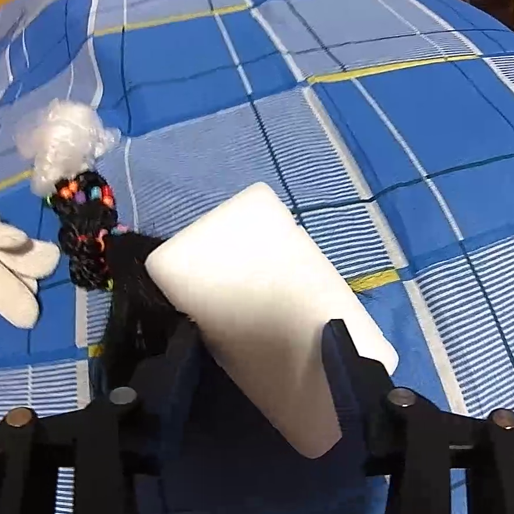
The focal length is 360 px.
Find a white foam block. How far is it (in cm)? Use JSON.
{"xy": [245, 272], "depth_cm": 12.5}
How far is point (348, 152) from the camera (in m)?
0.210
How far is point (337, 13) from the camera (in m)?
0.301
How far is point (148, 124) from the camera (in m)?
0.249
